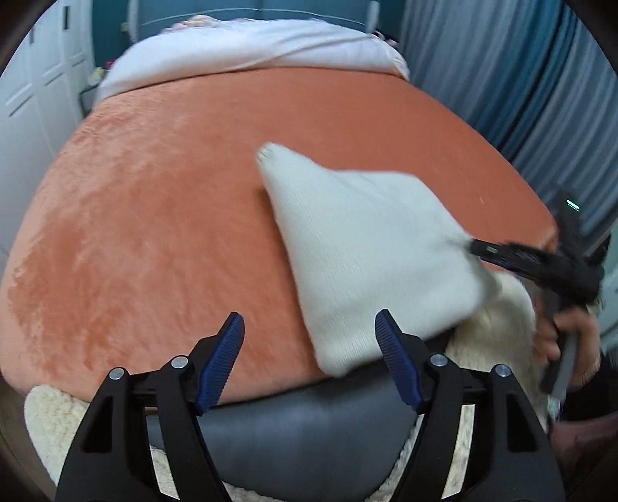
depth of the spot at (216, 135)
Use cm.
45.6 centimetres

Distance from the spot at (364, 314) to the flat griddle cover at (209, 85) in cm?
I can't answer that: there isn't a flat griddle cover in the photo.

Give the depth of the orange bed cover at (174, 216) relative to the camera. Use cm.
30.4 centimetres

